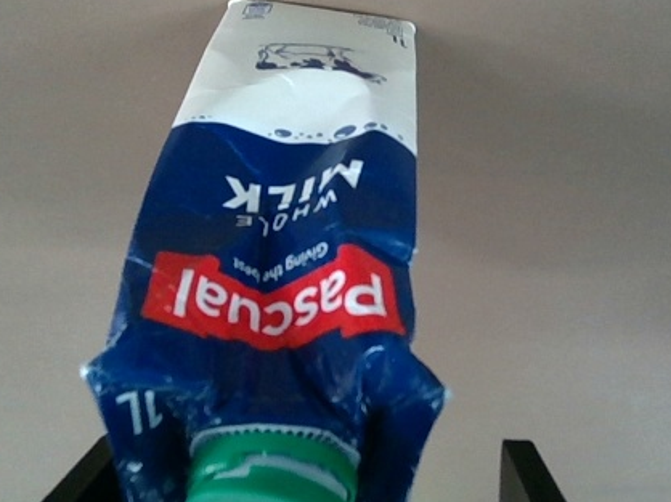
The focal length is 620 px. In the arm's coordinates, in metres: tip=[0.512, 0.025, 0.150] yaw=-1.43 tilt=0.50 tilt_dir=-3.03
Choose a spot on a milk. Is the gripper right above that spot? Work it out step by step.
Milk: pixel (281, 291)
Going straight down, the gripper lands at: (342, 165)
Gap right in the picture ≈ -0.006 m
Gap up in the picture ≈ 0.060 m, ignoring height (the point only appears below the landing spot because of the viewpoint)
Picture right, in the arm's axes = (cos(yaw), sin(yaw)) = (cos(-1.43), sin(-1.43)) = (0.140, -0.990)
Picture up, in the arm's axes = (-sin(yaw), cos(yaw)) = (0.990, 0.140)
Move = gap right · picture right + gap up · picture up = -0.006 · (0.140, -0.990) + 0.060 · (0.990, 0.140) = (0.059, 0.014) m
Goal = tip + move = (0.512, 0.025) + (0.059, 0.014) = (0.571, 0.039) m
Distance to move = √(0.059² + 0.014²) = 0.061 m
Lined up (within 0.02 m)? 0.061 ≥ 0.02, so no
